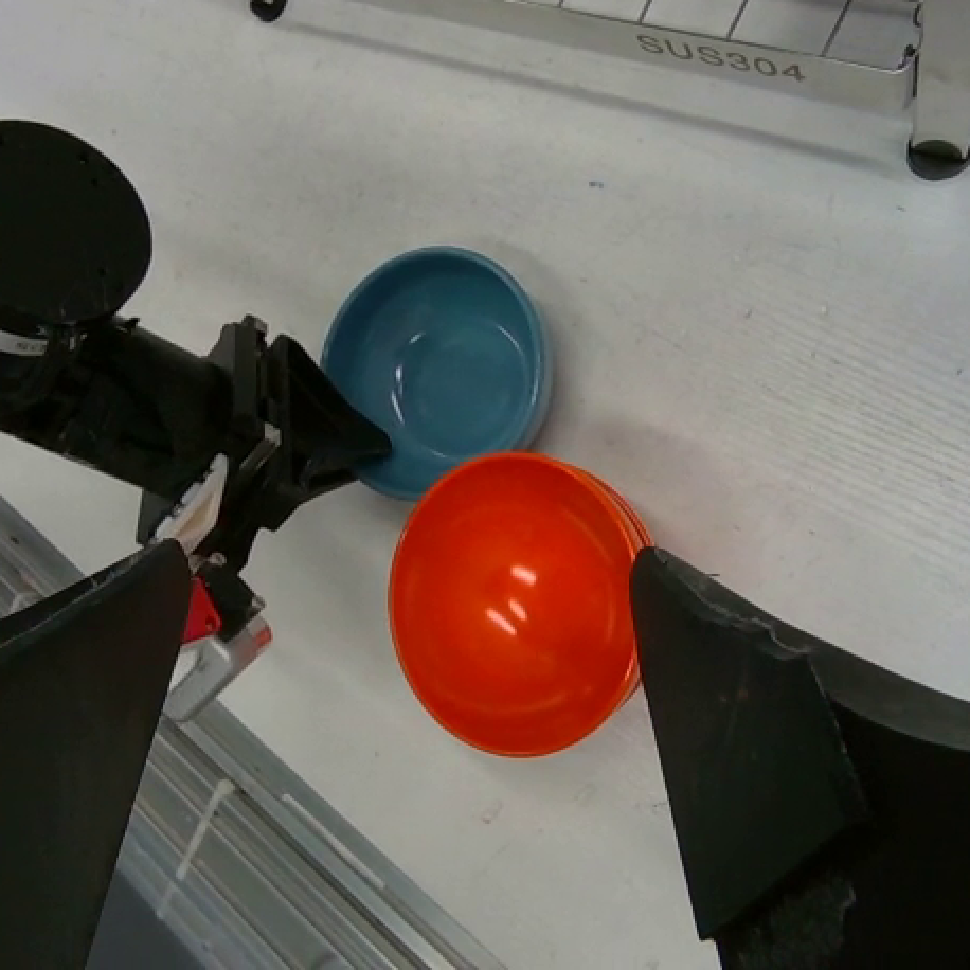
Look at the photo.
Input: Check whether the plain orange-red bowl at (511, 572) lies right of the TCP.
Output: yep
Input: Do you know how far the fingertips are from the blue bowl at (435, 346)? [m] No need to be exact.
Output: about 0.28 m
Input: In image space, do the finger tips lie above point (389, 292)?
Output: nope
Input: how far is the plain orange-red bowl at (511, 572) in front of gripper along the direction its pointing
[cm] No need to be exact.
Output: about 10 cm
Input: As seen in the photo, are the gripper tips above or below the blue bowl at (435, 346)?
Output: below
